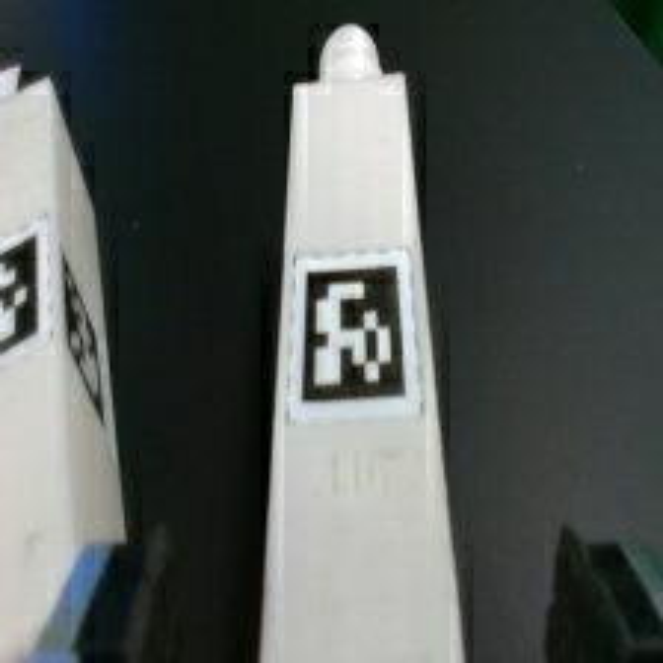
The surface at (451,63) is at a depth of 7.1 inches.
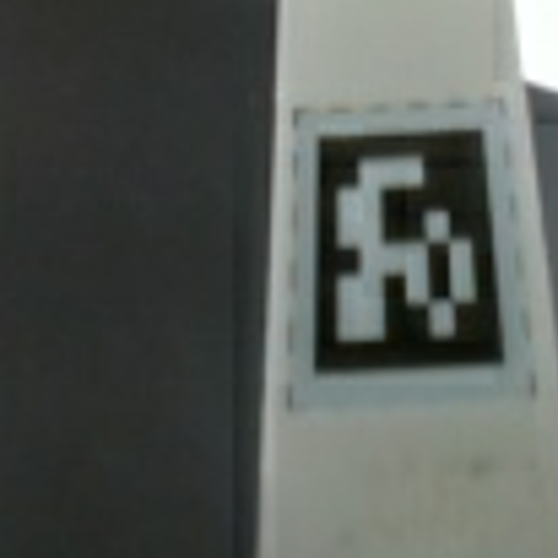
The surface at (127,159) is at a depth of 9.9 inches.
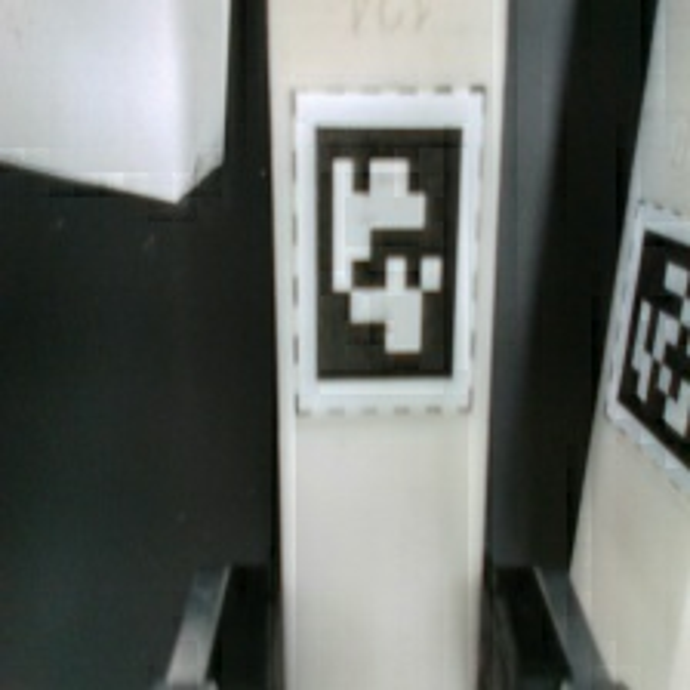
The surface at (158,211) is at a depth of 3.7 inches.
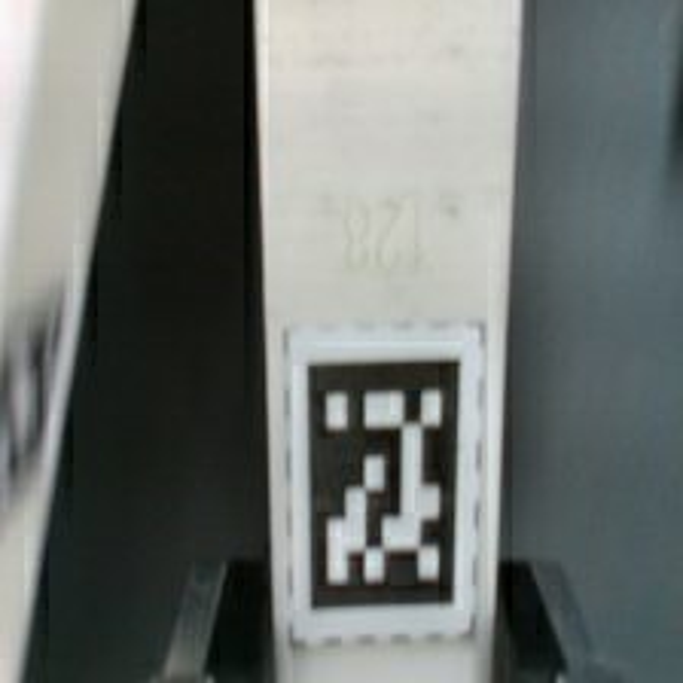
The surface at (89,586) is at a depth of 4.5 inches.
